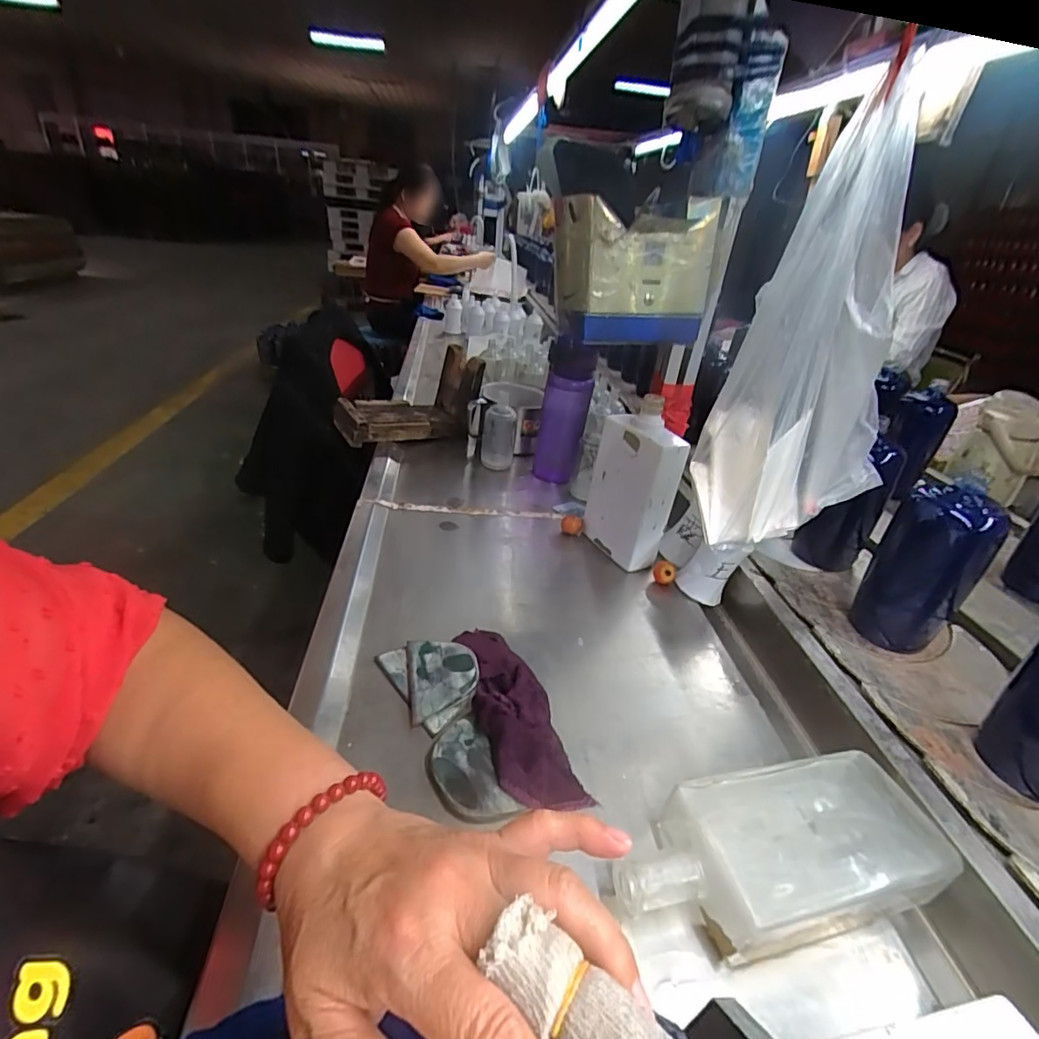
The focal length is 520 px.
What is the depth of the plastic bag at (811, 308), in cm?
41.6
